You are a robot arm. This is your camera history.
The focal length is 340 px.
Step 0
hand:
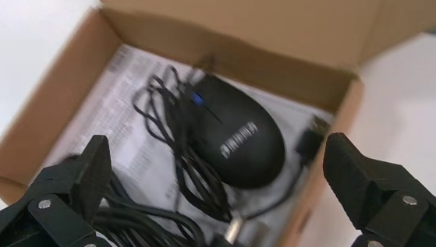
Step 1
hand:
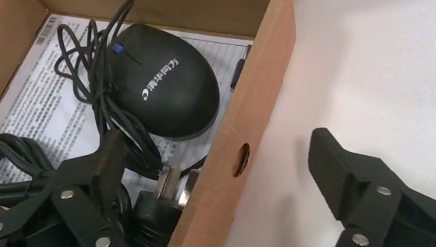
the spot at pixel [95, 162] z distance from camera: 12 cm
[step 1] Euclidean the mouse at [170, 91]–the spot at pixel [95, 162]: 9 cm
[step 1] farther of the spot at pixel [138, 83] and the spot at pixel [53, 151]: the spot at pixel [53, 151]
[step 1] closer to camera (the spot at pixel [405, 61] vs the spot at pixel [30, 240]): the spot at pixel [30, 240]
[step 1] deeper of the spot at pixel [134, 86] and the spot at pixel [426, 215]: the spot at pixel [134, 86]
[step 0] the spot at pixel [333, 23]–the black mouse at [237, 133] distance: 10 cm
